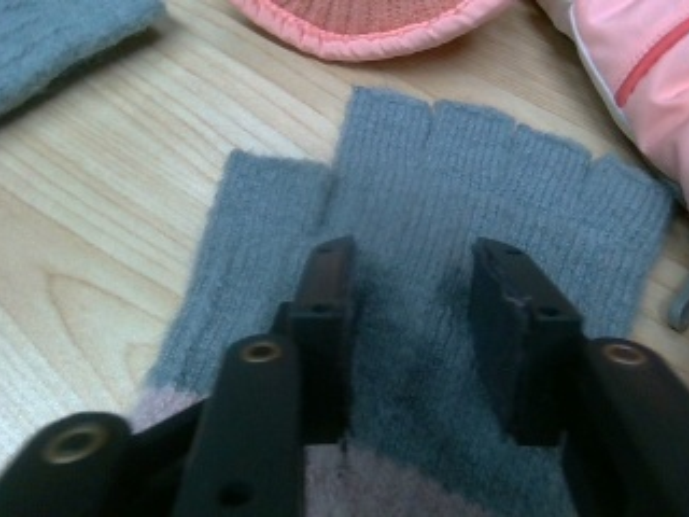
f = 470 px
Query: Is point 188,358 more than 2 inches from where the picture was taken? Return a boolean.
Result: True
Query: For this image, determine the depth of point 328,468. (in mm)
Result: Around 99 millimeters
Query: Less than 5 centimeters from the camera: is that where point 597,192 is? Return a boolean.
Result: False
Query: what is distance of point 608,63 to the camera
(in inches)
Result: Around 5.0 inches
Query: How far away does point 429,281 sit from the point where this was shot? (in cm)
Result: Around 10.6 centimeters
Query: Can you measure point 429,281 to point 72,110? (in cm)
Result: Around 12.5 centimeters
